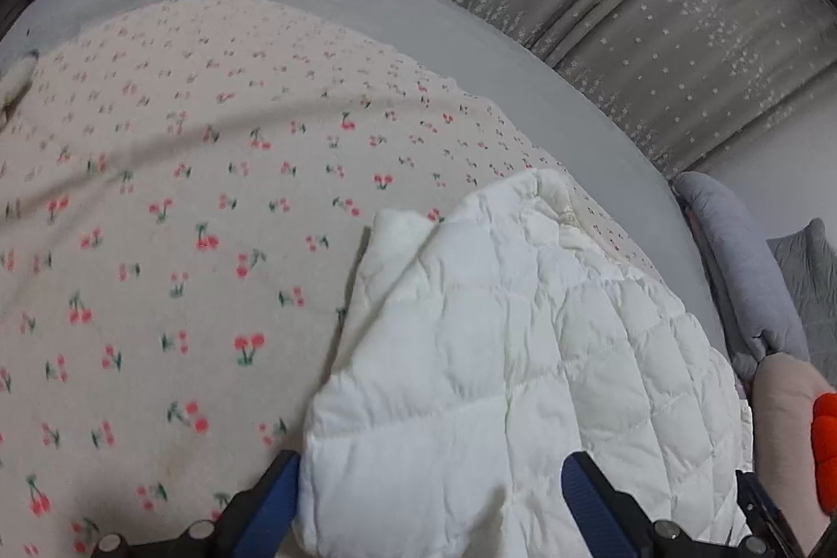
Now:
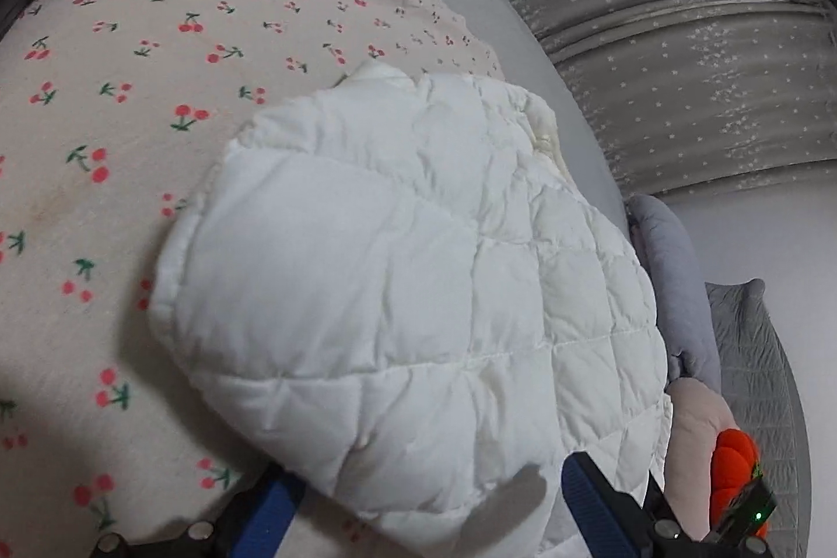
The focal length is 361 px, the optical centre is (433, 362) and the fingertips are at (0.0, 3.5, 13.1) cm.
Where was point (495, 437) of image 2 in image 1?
[542, 551]
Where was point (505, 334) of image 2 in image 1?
[543, 466]
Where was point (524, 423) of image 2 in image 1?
[564, 532]
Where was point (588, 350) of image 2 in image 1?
[625, 446]
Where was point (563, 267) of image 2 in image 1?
[591, 379]
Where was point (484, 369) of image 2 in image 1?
[527, 499]
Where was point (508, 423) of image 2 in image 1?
[550, 539]
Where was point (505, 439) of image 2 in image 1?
[550, 552]
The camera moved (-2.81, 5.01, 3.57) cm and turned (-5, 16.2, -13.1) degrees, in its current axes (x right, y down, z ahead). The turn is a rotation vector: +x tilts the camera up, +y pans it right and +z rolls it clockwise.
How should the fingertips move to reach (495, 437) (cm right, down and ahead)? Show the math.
Same point in image 1: (542, 551)
Lens distortion: too large to triangulate
Estimated depth ≈ 11.2 cm
Right of the camera = (x − centre x) × depth / focal length = (495 − 433) × 11.2 / 361 = 1.9 cm
Down from the camera = (y − centre y) × depth / focal length = (437 − 362) × 11.2 / 361 = 2.3 cm
Offset = (right, down, depth) − fingertips = (1.9, 2.3, 11.2) − (0.0, 3.5, 13.1) = (1.9, -1.2, -1.9) cm
Between the fingers? maybe
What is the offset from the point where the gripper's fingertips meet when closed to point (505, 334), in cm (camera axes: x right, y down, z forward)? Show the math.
Same point in image 1: (543, 466)
Lens distortion: too large to triangulate
Estimated depth ≈ 12.0 cm
Right of the camera = (x − centre x) × depth / focal length = (505 − 433) × 12.0 / 361 = 2.4 cm
Down from the camera = (y − centre y) × depth / focal length = (334 − 362) × 12.0 / 361 = -0.9 cm
Offset = (right, down, depth) − fingertips = (2.4, -0.9, 12.0) − (0.0, 3.5, 13.1) = (2.4, -4.4, -1.1) cm
Between the fingers? no
